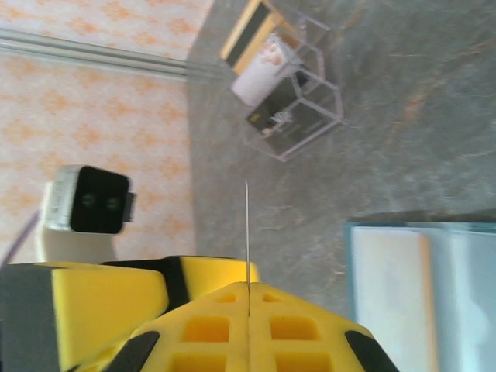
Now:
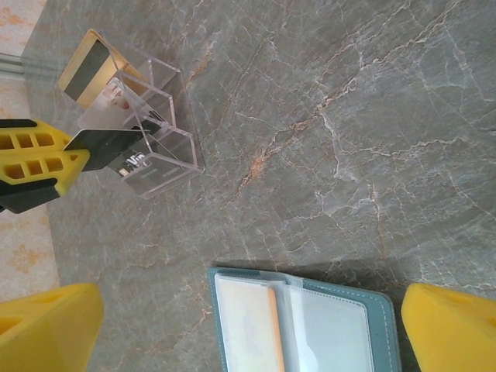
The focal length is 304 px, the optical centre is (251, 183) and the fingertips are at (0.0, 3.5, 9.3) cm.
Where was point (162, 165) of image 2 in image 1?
[305, 120]
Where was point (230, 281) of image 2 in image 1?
[371, 233]
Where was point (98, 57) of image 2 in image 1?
[259, 20]
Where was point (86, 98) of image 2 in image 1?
[243, 63]
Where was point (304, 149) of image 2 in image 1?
[479, 75]
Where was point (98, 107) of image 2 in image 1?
[253, 66]
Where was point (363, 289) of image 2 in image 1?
out of view
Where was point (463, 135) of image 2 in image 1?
out of view
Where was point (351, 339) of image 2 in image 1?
out of view
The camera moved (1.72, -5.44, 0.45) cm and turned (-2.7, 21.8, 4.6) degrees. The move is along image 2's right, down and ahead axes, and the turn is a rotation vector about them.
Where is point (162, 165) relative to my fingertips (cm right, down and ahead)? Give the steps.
Same point in image 1: (305, 120)
Lens distortion: small
Without the rotation = (305, 120) rotated by (2.7, -21.8, -4.6) degrees = (182, 105)
Shift in y = 105 − 165 = -60 px
Pixels from centre = 105 − 183 = -78 px
Depth = (focal length × move down − pixels from centre × move ahead) / shift = (304 × (-5.44) − (-78) × 0.45) / (-60) = (-1653.76 − (-35.1)) / (-60) = -1618.66 / (-60) = 27.0 cm
Right of the camera = (x − centre x) × depth / focal length = (162 − 251) × 27.0 / 304 = -7.9 cm
Down from the camera = (y − centre y) × depth / focal length = (165 − 183) × 27.0 / 304 = -1.6 cm
Offset = (right, down, depth) − fingertips = (-7.9, -1.6, 27.0) − (0.0, 3.5, 9.3) = (-7.9, -5.1, 17.7) cm
Is that point where the fingertips would close? no
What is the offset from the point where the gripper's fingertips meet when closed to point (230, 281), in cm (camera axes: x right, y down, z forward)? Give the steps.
Same point in image 1: (371, 233)
Lens distortion: small
Without the rotation = (371, 233) rotated by (2.7, -21.8, -4.6) degrees = (252, 211)
Shift in y = 211 − 281 = -70 px
Pixels from centre = 211 − 183 = 28 px
Depth = (focal length × move down − pixels from centre × move ahead) / shift = (304 × (-5.44) − 28 × 0.45) / (-70) = (-1653.76 − 12.6) / (-70) = -1666.36 / (-70) = 23.8 cm
Right of the camera = (x − centre x) × depth / focal length = (230 − 251) × 23.8 / 304 = -1.6 cm
Down from the camera = (y − centre y) × depth / focal length = (281 − 183) × 23.8 / 304 = 7.7 cm
Offset = (right, down, depth) − fingertips = (-1.6, 7.7, 23.8) − (0.0, 3.5, 9.3) = (-1.6, 4.2, 14.5) cm
Is that point where the fingertips would close? no
